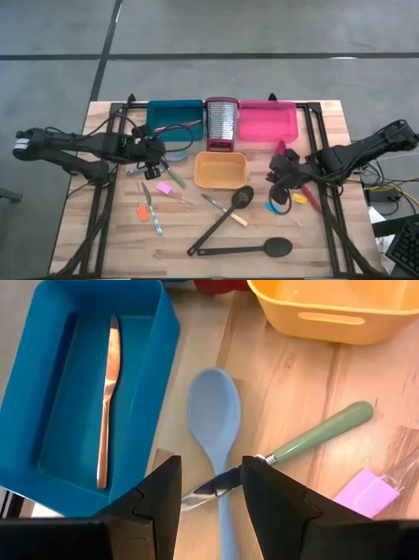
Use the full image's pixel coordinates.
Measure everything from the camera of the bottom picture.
Aligning the TCP with the teal tray at (24, 428) requires a shift to the left.
Comparing distances from the fingertips to the copper-coloured knife at (107, 397) and to the pale blue spoon at (212, 428), the shorter one belongs to the pale blue spoon.
Measured along the approach axis, the fingertips are short of the teal tray at (24, 428) by 20.7 cm.
Measured from the fingertips, the green-handled knife at (311, 438) is 16.5 cm away.
